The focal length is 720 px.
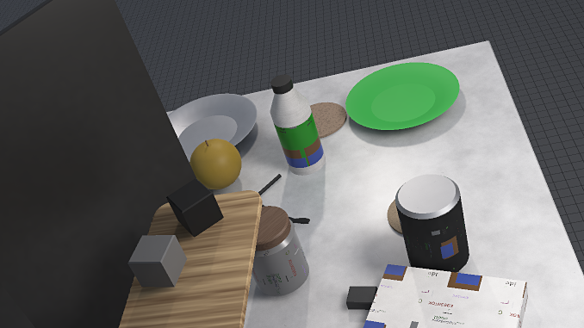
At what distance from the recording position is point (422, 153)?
3.453 ft

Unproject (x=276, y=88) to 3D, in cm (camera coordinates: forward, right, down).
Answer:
(100.7, -2.2, -10.6)

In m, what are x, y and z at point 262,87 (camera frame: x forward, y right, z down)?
(2.587, -0.107, -0.275)

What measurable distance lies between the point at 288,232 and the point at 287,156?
0.756ft

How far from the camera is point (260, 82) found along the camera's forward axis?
2.62m

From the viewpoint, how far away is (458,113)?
43.43 inches

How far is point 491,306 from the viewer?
0.79m

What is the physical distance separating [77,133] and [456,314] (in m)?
0.45

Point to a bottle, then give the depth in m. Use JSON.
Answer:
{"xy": [295, 127], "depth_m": 1.030}

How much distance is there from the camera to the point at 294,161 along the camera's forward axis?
1.07 m

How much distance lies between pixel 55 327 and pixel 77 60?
0.28 meters

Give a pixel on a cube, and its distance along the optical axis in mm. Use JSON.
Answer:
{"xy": [195, 207], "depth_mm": 703}

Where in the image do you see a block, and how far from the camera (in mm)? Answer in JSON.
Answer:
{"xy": [361, 297], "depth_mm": 857}

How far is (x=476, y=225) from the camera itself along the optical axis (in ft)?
3.00

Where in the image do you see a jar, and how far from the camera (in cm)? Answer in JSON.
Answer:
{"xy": [278, 254], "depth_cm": 86.2}

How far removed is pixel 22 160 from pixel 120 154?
0.378ft

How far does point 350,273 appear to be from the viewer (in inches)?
35.84

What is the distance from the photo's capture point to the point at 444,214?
2.625 ft
